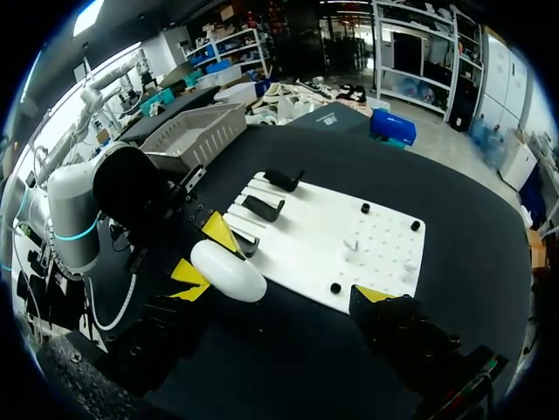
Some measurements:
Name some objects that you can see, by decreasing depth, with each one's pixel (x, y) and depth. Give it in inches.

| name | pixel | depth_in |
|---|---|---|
| blue plastic bin | [393, 127] | 37.3 |
| gray plastic basket | [194, 137] | 20.9 |
| white pegboard | [324, 242] | 9.2 |

